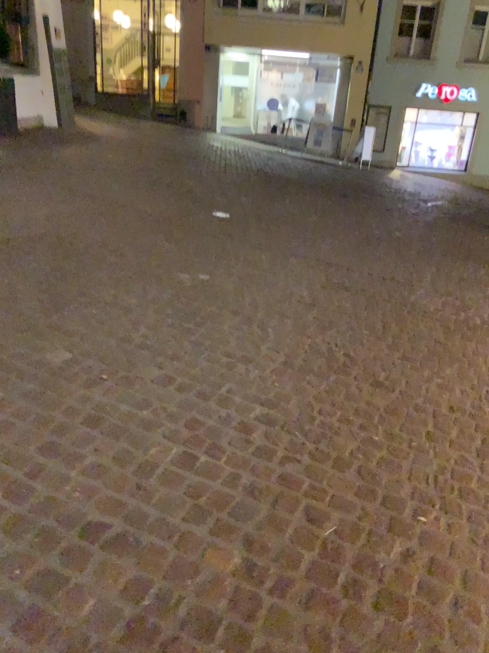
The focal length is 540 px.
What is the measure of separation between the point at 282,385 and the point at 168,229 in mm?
2755

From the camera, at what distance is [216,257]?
14.3ft

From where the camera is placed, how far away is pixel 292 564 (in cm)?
160

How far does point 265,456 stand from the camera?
2062mm

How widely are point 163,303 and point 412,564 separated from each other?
6.93 feet

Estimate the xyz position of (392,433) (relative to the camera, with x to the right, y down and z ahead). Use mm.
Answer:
(645, 495, 2340)

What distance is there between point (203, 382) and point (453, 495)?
1141 millimetres

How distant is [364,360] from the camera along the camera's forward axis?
2984mm

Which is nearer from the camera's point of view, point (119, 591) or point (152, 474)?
point (119, 591)

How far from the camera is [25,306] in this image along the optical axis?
3039 mm

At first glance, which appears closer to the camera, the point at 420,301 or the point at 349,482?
the point at 349,482

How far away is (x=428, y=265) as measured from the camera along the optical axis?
16.3 feet

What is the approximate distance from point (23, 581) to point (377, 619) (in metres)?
0.96

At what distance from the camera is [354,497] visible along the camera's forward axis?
6.26 ft

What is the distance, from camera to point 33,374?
239cm

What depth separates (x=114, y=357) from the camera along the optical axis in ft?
8.61

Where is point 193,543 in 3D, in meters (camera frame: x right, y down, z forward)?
(-0.15, 0.67, 1.63)

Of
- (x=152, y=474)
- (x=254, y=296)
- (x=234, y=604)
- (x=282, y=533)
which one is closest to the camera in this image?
(x=234, y=604)

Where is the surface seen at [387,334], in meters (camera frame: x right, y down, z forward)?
(0.90, 0.09, 3.37)

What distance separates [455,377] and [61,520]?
2.15 m

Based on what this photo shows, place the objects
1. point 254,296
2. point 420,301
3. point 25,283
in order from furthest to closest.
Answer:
point 420,301
point 254,296
point 25,283

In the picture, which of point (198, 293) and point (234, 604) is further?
point (198, 293)

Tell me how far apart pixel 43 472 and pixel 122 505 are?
0.32 meters
